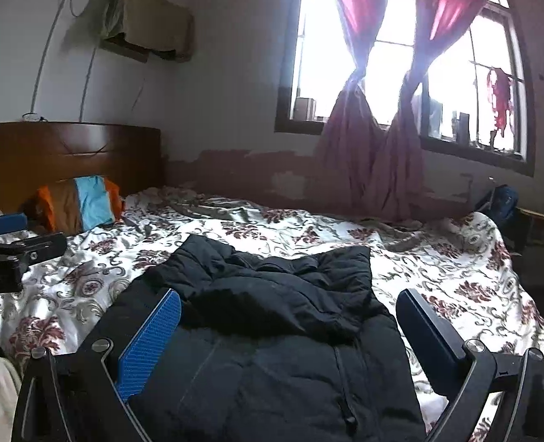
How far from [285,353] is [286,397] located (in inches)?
3.24

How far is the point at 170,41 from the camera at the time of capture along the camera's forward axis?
1306 mm

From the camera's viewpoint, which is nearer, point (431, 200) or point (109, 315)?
point (109, 315)

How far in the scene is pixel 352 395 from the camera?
254 mm

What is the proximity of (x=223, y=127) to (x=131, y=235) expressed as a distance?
96.2 cm

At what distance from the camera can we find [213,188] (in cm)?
166.6

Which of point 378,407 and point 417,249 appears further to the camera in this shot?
point 417,249

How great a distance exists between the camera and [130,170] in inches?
54.54

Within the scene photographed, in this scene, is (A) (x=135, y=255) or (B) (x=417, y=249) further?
(B) (x=417, y=249)

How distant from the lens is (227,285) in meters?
0.428

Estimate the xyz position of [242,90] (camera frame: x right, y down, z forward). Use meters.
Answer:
(-0.196, -0.829, 1.473)

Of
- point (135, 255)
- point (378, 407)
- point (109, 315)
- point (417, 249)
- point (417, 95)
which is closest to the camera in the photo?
point (378, 407)

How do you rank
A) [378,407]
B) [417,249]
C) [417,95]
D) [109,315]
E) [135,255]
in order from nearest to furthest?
1. [378,407]
2. [109,315]
3. [135,255]
4. [417,249]
5. [417,95]

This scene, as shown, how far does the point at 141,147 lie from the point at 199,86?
1.873ft

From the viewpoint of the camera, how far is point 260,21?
1.323 m

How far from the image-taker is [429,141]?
1.196 metres

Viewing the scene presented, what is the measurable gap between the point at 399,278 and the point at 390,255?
5.47 inches

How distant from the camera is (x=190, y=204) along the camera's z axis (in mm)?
1354

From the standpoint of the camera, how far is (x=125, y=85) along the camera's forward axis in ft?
4.051

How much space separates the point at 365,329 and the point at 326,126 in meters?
1.228

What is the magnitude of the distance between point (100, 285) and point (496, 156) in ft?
6.233

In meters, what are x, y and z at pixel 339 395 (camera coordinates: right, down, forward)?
(0.080, 0.218, 0.256)

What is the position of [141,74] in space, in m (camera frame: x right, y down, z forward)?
(-0.880, -0.956, 1.323)
